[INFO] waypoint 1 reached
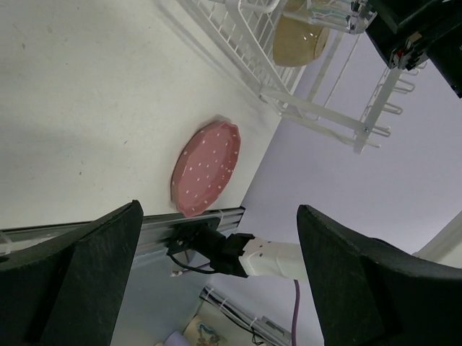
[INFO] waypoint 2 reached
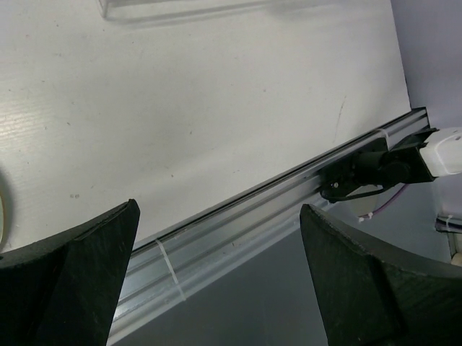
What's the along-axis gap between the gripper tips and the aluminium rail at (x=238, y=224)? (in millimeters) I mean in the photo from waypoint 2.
136mm.
